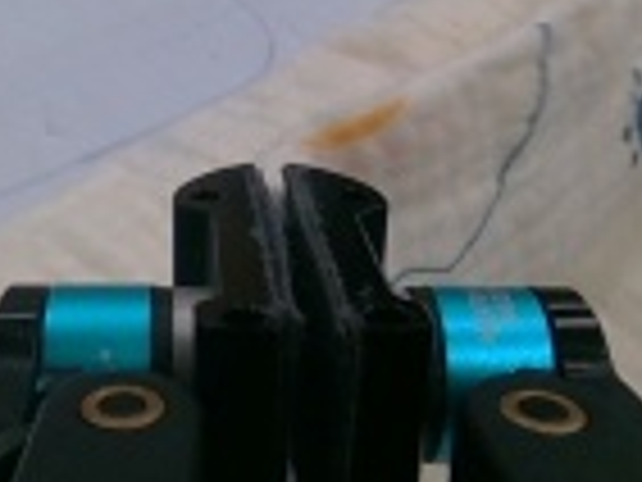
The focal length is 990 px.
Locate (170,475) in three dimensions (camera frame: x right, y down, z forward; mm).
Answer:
(-10, 15, 63)

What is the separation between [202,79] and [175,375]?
174mm

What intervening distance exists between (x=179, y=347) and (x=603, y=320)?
0.517ft

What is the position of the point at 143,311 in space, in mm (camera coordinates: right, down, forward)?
(-15, 6, 80)

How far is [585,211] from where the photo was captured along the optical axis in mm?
213

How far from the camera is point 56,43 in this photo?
0.240 meters

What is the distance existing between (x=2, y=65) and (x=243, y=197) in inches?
6.06

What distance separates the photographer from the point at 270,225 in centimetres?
9.5

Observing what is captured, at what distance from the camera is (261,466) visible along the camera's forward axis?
80 mm

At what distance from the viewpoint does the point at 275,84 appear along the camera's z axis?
232 mm

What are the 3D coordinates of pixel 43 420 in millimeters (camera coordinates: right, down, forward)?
(-19, 12, 66)

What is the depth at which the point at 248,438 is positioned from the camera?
7.9cm

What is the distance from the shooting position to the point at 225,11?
0.268m

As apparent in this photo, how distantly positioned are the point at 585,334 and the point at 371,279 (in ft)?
0.057

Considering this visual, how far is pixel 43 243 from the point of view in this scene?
0.174 metres

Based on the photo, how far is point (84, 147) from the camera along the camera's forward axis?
216 mm
